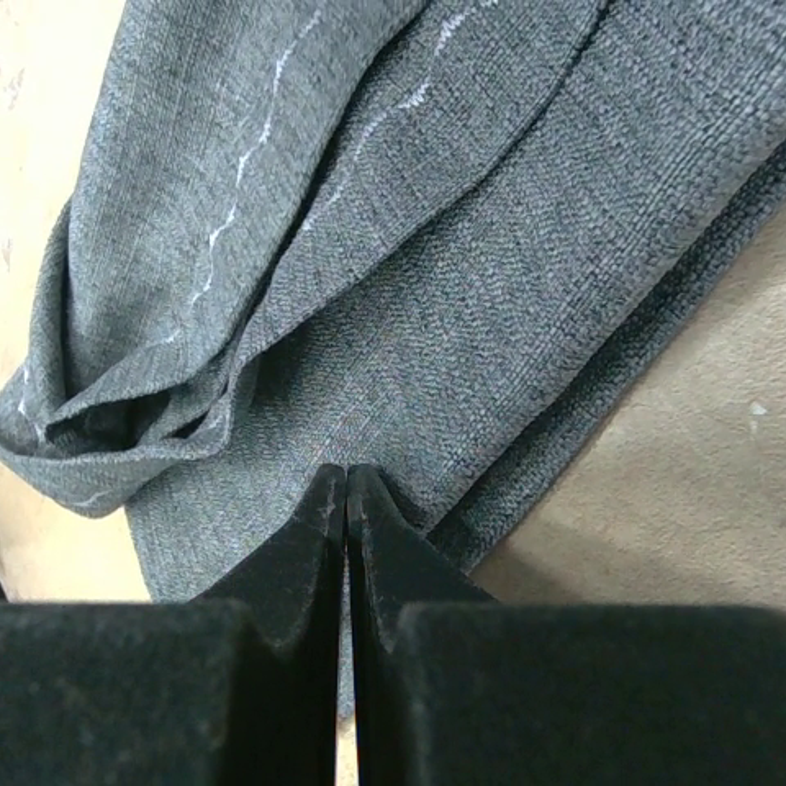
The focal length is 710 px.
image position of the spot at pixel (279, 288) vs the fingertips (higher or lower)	higher
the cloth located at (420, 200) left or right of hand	right
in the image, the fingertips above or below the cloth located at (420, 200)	below
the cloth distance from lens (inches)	5.1
